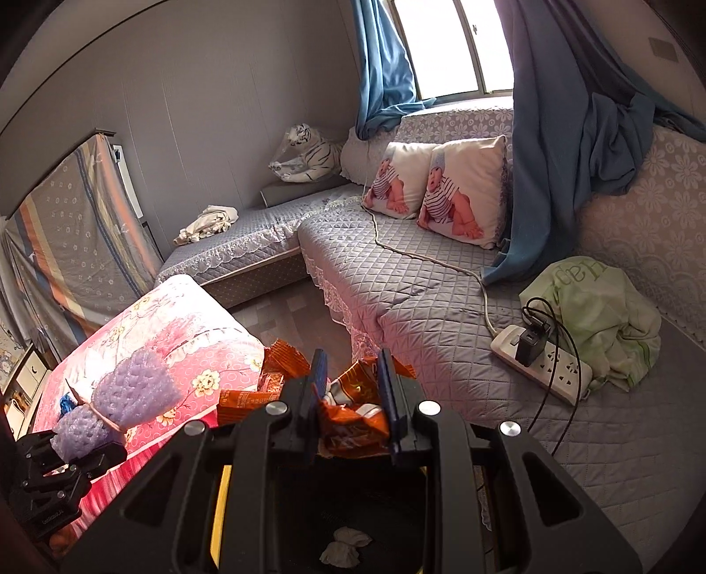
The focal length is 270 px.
| real distance the spot at pixel [170, 158] to the cream rag at [208, 223] (m) | 0.85 |
| the crumpled orange snack bag at [349, 420] camera depth (m) | 0.08 |
| which farther the spot at pixel [222, 280] or the cream rag at [208, 223] | cream rag at [208, 223] |
| camera proximity the spot at pixel [170, 158] vs the white power strip at [543, 367] | white power strip at [543, 367] |
